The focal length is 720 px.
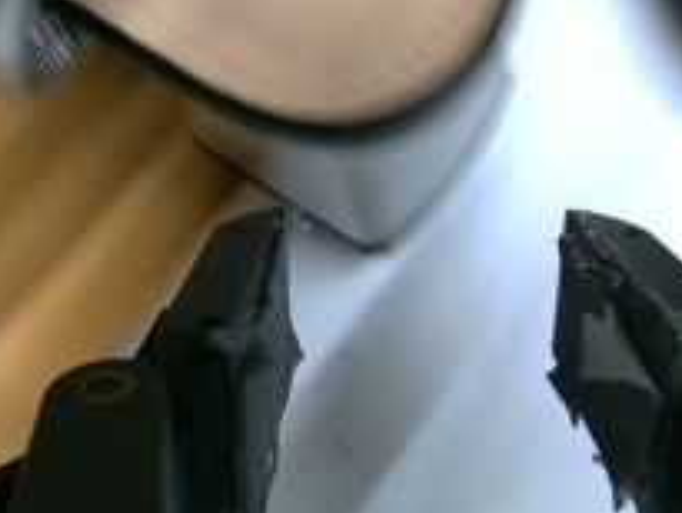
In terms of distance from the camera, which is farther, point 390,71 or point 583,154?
point 583,154

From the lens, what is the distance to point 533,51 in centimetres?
16.5

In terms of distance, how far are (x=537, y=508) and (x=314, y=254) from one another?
0.069 m

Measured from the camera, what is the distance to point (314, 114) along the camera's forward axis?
96mm

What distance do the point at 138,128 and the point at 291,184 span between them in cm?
4.2

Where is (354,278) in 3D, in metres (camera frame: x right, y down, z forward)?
(0.003, 0.004, 0.157)

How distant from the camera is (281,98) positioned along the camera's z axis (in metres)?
0.098

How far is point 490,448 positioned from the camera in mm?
147

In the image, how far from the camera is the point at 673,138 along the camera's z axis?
15.9 centimetres

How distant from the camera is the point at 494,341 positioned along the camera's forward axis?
0.499 feet

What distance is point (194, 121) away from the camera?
0.517 feet

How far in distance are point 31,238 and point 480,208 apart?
9.8 centimetres

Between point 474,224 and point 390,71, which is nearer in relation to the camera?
point 390,71

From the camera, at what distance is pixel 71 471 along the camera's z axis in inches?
2.38

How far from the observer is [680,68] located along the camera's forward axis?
162mm

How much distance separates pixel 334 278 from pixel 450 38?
71 mm

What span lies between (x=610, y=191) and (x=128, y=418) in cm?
12.4

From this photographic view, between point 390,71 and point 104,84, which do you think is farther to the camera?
point 104,84

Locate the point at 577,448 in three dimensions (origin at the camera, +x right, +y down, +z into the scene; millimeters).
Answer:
(48, 39, 146)

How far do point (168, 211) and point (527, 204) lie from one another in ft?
0.257

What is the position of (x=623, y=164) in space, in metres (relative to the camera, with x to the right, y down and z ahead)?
(0.063, -0.021, 0.158)
